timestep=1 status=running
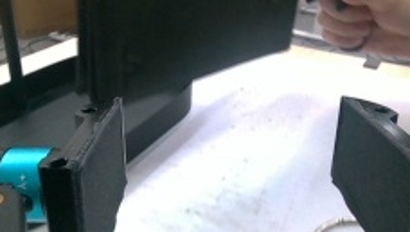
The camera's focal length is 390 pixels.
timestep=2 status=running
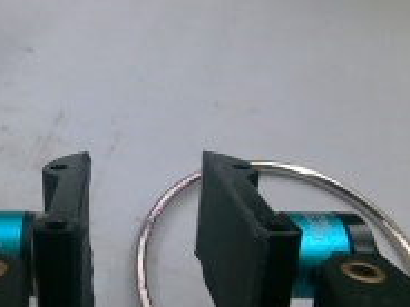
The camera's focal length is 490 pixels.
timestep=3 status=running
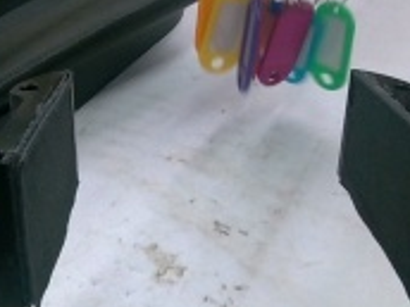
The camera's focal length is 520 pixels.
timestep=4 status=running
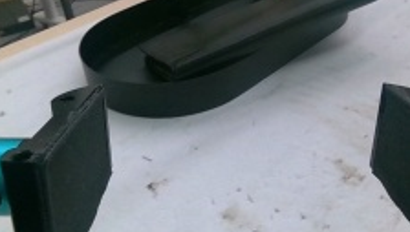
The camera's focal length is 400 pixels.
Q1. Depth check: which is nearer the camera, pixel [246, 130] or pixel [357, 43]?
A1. Pixel [246, 130]

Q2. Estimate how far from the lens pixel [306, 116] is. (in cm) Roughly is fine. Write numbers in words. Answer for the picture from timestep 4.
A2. Twenty-eight centimetres

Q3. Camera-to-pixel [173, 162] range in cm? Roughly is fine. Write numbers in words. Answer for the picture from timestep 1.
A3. Thirty-three centimetres

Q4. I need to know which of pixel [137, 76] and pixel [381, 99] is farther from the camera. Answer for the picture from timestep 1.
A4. Pixel [381, 99]

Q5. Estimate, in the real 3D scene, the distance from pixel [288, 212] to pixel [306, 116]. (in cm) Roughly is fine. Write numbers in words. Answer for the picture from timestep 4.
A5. Nine centimetres

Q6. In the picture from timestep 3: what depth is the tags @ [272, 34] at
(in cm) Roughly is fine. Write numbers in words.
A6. Twenty-five centimetres

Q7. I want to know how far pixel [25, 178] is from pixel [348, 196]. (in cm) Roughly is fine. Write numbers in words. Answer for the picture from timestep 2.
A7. Eleven centimetres

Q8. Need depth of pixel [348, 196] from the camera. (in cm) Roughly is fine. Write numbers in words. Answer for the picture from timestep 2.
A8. Eighteen centimetres

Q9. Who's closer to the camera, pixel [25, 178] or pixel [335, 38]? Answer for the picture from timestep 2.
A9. Pixel [25, 178]

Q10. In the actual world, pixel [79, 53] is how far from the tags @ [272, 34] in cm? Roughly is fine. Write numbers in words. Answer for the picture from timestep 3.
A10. Ten centimetres

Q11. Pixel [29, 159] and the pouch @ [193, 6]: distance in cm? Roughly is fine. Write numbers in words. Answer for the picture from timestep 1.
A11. Eighteen centimetres

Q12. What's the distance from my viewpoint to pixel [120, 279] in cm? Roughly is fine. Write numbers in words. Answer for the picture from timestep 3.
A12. Twenty-two centimetres

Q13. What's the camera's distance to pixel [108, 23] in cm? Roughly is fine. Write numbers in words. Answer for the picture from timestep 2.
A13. Twenty-two centimetres

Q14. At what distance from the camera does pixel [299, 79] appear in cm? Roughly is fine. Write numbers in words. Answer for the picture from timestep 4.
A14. Thirty-two centimetres

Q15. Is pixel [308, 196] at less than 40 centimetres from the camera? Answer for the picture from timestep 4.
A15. Yes

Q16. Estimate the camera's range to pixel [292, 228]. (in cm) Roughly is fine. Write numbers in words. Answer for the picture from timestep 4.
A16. Twenty-one centimetres

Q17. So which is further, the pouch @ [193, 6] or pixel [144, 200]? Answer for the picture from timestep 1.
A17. Pixel [144, 200]

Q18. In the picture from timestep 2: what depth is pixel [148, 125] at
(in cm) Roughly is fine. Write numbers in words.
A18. Eighteen centimetres

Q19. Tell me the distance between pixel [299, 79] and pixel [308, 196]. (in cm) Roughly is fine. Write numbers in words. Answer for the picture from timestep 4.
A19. Twelve centimetres

